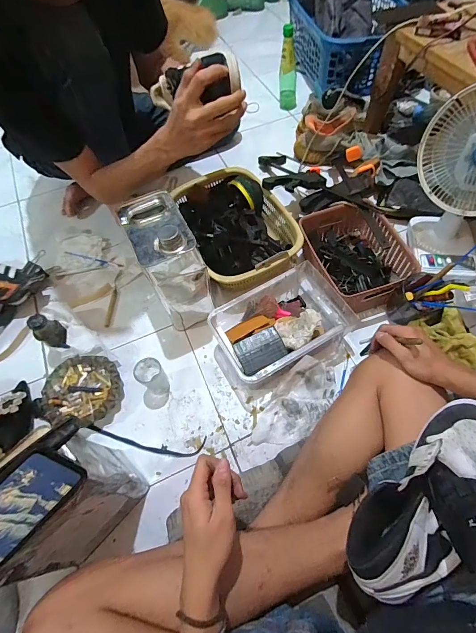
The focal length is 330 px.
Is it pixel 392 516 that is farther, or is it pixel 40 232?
pixel 40 232

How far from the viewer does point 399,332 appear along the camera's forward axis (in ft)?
1.715

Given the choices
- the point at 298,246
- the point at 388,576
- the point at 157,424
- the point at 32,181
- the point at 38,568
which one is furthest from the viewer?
the point at 32,181

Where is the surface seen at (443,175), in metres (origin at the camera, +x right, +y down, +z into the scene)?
(0.425, -0.290, 0.660)

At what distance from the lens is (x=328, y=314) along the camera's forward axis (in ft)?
2.297

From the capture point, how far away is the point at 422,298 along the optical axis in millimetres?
639

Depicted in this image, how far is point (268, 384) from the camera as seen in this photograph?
26.63 inches

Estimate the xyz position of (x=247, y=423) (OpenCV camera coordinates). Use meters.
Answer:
(0.021, 0.210, 0.648)

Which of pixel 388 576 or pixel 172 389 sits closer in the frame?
pixel 388 576

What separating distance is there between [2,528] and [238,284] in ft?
1.922

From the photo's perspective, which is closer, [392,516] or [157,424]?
[392,516]

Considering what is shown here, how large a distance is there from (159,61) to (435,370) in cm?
88.8

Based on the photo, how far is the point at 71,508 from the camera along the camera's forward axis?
423 mm

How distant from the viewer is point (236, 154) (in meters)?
1.056

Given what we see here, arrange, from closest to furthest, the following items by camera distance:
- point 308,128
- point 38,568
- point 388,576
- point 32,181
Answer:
1. point 388,576
2. point 38,568
3. point 308,128
4. point 32,181

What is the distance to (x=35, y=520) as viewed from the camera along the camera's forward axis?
15.13 inches

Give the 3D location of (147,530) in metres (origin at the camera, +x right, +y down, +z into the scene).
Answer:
(-0.150, 0.363, 0.571)

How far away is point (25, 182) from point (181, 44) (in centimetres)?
67.8

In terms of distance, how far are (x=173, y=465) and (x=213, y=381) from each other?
0.175m

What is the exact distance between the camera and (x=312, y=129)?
93.6 centimetres

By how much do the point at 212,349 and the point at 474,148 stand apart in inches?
24.95

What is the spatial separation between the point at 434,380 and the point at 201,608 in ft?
1.369

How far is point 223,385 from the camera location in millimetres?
693
